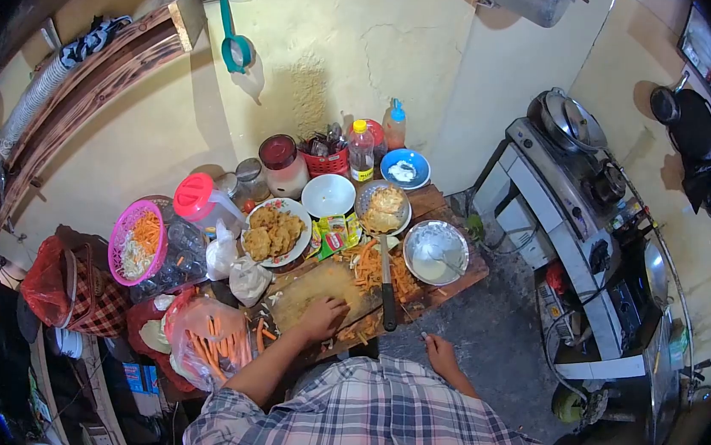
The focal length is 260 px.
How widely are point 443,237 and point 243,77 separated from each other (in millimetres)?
679

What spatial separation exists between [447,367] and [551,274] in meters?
1.41

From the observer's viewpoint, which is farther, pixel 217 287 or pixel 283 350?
pixel 217 287

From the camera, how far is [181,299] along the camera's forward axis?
1.922 feet

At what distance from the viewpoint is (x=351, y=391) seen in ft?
0.88

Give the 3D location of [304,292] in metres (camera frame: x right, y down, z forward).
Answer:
(-0.137, 0.188, 0.682)

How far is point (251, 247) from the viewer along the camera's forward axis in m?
0.69

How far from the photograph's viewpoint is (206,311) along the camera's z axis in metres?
0.64

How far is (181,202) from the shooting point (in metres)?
0.57

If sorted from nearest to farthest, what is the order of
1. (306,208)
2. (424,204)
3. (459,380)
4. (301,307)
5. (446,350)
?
(459,380)
(446,350)
(301,307)
(306,208)
(424,204)

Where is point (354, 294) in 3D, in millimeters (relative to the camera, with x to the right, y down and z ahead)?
(-2, 189, 676)

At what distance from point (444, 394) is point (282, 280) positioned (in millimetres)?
554

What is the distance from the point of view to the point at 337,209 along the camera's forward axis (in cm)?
83.2

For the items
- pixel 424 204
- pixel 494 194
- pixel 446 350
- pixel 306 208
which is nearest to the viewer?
pixel 446 350

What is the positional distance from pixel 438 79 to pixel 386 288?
708mm

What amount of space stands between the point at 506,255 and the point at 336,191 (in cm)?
137.5

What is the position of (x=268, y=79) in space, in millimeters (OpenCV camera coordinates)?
(-215, -352, 555)

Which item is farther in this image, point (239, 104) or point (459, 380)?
point (239, 104)

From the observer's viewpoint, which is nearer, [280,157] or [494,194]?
[280,157]

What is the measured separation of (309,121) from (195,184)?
0.38 meters

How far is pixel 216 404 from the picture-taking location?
275mm

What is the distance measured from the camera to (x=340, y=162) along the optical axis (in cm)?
81.9

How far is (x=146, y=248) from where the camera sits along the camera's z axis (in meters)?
0.61
